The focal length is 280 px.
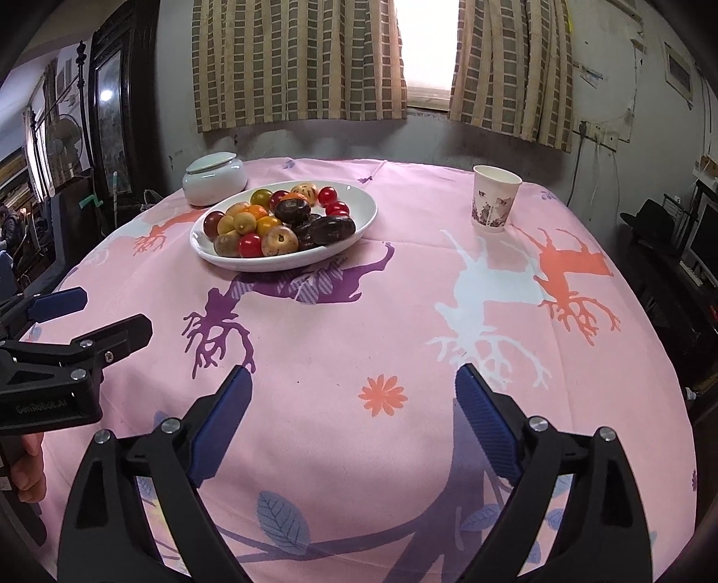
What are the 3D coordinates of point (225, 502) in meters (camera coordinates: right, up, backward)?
(-0.080, -0.129, -0.119)

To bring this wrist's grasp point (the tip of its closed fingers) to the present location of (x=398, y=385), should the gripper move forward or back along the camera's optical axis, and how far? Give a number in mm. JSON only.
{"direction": "forward", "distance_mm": 59}

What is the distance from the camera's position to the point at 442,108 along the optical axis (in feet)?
2.669

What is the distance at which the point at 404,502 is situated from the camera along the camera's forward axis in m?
0.124

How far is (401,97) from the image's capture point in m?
0.800

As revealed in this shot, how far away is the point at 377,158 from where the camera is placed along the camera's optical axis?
3.295ft

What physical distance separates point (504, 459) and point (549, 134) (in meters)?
1.017

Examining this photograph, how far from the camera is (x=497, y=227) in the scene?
0.350 meters

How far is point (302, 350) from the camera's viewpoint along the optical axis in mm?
215

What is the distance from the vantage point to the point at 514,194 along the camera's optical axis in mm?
314

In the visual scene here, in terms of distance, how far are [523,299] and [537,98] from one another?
79.6cm

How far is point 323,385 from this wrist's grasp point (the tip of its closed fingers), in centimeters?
7.3

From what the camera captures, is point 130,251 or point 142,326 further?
point 130,251

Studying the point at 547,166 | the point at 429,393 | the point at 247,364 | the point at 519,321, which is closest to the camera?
the point at 429,393

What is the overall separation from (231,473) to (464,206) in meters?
0.460

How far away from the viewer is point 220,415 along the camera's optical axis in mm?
77

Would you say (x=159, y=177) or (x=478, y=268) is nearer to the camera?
(x=478, y=268)

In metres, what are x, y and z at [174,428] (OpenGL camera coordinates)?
(-0.054, -0.041, -0.062)

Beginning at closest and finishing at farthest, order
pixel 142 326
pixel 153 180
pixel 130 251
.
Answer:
1. pixel 142 326
2. pixel 130 251
3. pixel 153 180

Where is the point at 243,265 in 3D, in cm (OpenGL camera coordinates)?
(-11.2, 2.7, -25.9)

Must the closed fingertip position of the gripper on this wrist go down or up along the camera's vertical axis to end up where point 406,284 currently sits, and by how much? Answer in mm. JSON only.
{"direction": "up", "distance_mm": 45}

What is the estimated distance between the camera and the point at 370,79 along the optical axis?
0.722 meters

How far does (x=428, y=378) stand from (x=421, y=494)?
3.39 inches

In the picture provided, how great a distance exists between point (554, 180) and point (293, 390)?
118.7 centimetres

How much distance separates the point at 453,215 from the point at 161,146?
1597 mm

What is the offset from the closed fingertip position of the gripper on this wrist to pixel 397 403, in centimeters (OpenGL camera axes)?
(2.8, -3.9, -4.8)

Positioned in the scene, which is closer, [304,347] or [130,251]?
[304,347]
